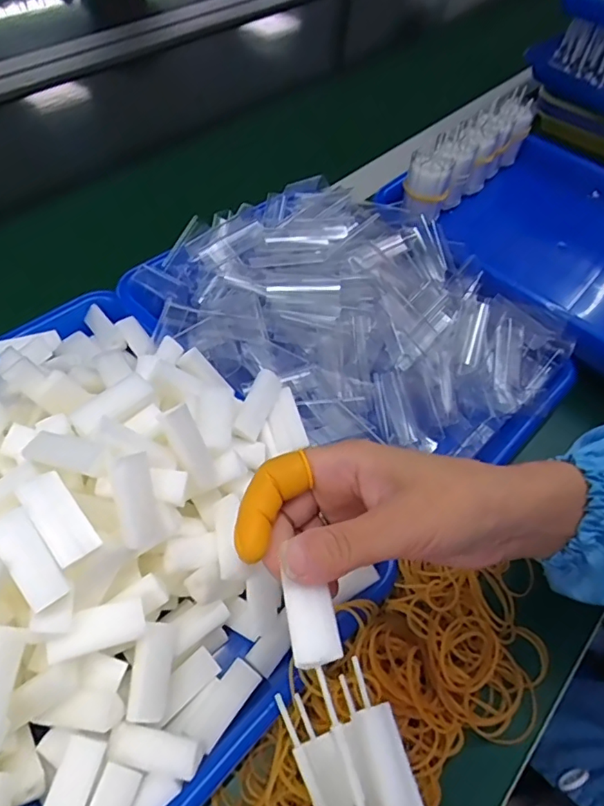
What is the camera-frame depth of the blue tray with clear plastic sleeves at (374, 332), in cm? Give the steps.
Edges: (193, 217), (495, 433)
Real span parallel to the image plane ≈ 30.2 cm
Apparent span = √((495 − 193)² + (433 − 217)²) = 371 px
Focal length ≈ 530 px
Distance from the camera = focal length × real span / apparent span = 530 × 30.2 / 371 = 43.1 cm
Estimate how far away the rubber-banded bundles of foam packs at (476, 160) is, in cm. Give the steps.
Edges: (403, 199), (534, 111)
Real span parallel to the image plane ≈ 16.3 cm
Apparent span = √((534 − 403)² + (199 − 111)²) = 158 px
Distance from the camera = focal length × real span / apparent span = 530 × 16.3 / 158 = 54.7 cm
